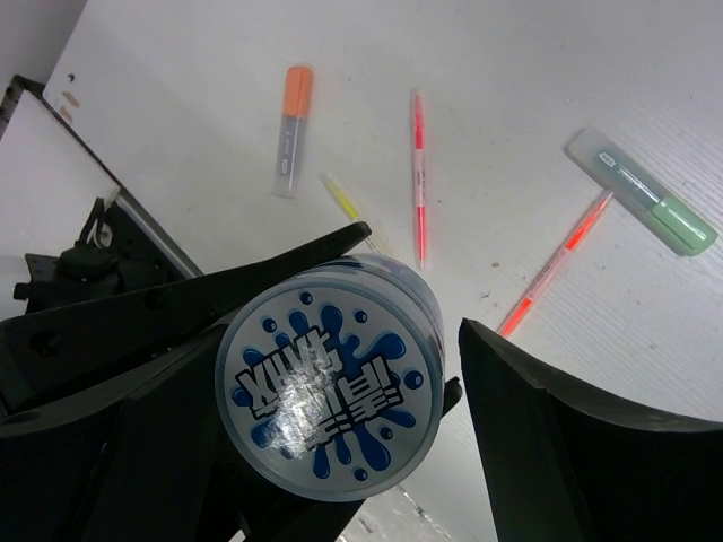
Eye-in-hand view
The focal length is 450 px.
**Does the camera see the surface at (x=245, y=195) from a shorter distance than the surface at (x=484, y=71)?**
No.

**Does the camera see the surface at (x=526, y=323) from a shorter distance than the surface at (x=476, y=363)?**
No.

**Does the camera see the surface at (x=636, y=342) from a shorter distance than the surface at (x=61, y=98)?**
Yes.

